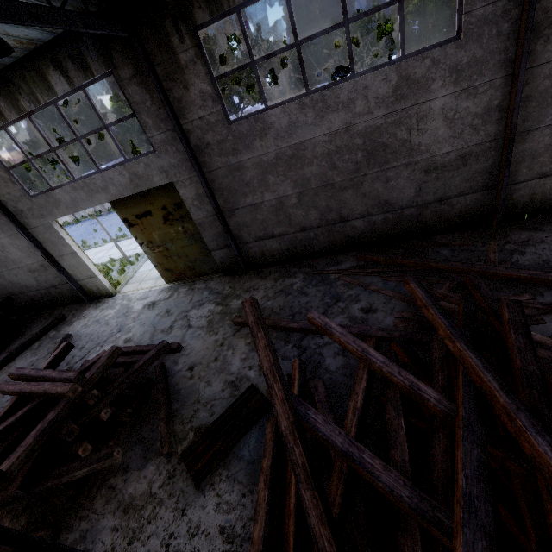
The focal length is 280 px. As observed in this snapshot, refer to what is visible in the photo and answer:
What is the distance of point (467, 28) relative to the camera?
18.9 ft

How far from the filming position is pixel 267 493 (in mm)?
4207

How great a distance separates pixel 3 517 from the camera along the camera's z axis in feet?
19.3

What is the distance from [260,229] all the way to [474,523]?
820 cm

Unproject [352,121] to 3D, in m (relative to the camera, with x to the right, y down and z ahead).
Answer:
(1.95, -3.96, 7.07)

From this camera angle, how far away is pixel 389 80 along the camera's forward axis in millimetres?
6457

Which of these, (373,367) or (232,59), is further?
(232,59)

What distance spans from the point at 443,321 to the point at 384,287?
2.99 m

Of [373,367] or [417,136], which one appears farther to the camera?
[417,136]

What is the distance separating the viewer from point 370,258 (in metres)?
8.58

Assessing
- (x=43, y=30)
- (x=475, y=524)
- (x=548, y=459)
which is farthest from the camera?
(x=43, y=30)

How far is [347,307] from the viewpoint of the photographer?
750 centimetres

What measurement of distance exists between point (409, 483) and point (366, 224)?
6952 millimetres

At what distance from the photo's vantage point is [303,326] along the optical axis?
7.16m

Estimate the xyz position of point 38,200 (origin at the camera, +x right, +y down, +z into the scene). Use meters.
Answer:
(-8.52, -2.71, 9.90)

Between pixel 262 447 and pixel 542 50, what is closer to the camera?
pixel 262 447

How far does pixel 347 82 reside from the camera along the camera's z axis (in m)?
6.59

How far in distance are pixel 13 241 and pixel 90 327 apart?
4.82 meters

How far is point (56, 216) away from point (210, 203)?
6108mm

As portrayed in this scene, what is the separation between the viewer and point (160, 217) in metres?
9.90

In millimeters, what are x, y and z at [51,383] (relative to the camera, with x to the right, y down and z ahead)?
(-4760, 2275, 5848)

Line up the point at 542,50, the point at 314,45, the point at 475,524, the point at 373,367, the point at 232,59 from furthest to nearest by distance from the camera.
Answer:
the point at 314,45 → the point at 232,59 → the point at 542,50 → the point at 373,367 → the point at 475,524

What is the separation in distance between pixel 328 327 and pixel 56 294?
13767 mm
